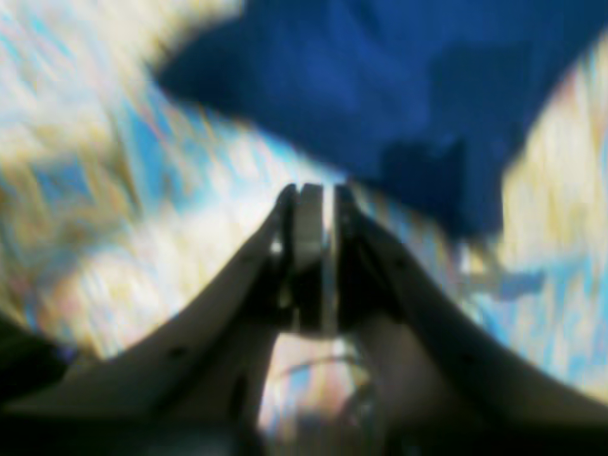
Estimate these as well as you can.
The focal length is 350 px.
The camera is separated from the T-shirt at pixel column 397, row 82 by 202 mm.
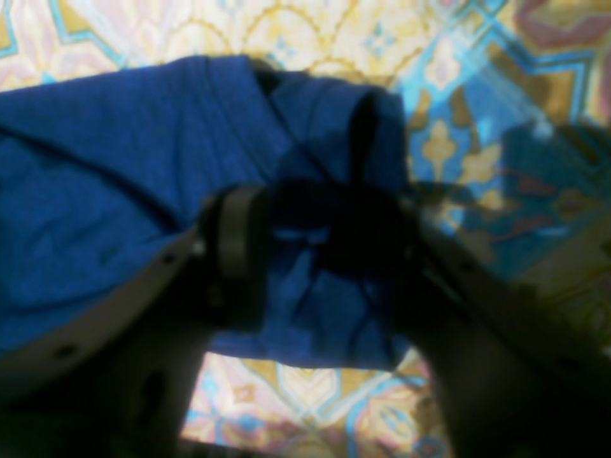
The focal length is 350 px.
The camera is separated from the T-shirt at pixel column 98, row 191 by 159 mm.
